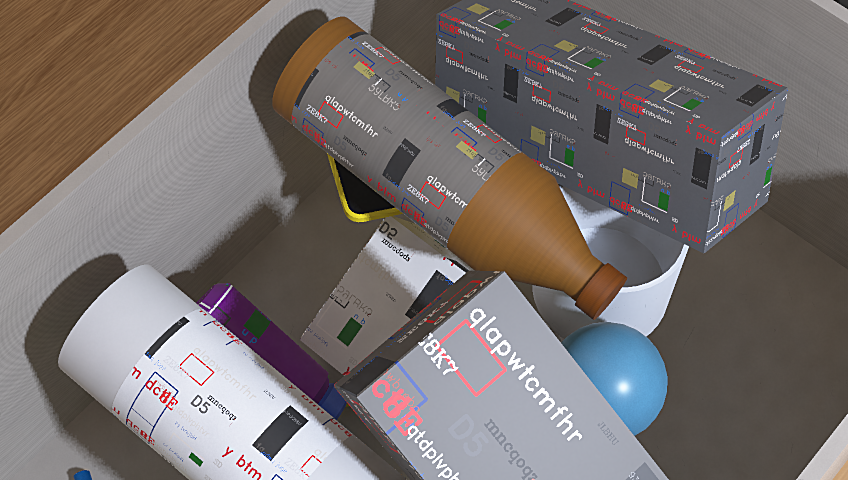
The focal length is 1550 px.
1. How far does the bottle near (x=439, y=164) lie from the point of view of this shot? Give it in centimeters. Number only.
84.3
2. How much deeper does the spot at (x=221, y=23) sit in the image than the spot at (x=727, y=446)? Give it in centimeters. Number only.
107.0
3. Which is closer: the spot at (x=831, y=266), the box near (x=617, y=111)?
box near (x=617, y=111)
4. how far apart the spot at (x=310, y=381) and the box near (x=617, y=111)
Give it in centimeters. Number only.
24.7
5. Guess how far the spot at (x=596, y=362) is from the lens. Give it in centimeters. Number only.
84.3
